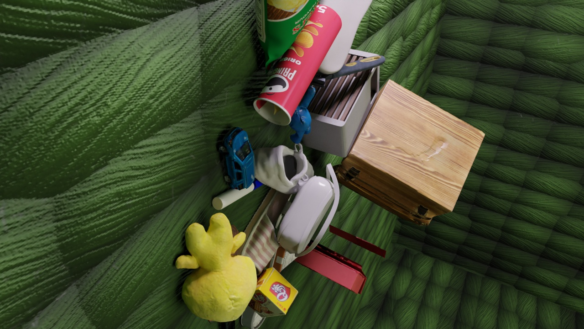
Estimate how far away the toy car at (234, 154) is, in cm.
71.4
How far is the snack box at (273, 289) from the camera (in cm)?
91.8
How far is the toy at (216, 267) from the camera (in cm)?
70.8
